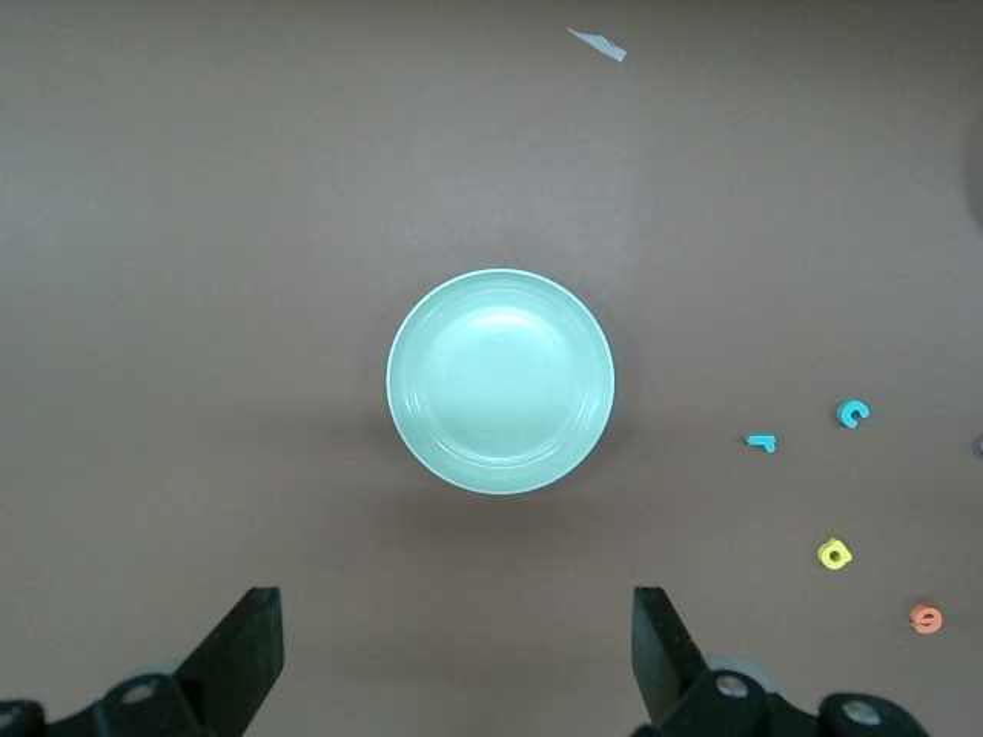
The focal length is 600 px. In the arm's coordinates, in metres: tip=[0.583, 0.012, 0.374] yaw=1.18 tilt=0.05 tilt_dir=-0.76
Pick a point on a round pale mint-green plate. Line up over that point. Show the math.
Round pale mint-green plate: at (499, 376)
Where the gripper would land: (493, 386)
Error right in the image ≈ 0.006 m
Error up in the image ≈ 0.009 m
Image right, in the arm's axes = (cos(yaw), sin(yaw)) = (cos(1.18), sin(1.18)) = (0.381, 0.925)
Image up, in the arm's axes = (-sin(yaw), cos(yaw)) = (-0.925, 0.381)
Move = error right × image right + error up × image up = 0.006 × (0.381, 0.925) + 0.009 × (-0.925, 0.381) = (-0.006, 0.009) m
Goal = tip + move = (0.583, 0.012) + (-0.006, 0.009) = (0.577, 0.021) m
Distance to move = √((-0.006)² + 0.009²) = 0.011 m
Lined up already (within 0.02 m)? 0.011 < 0.02, so yes
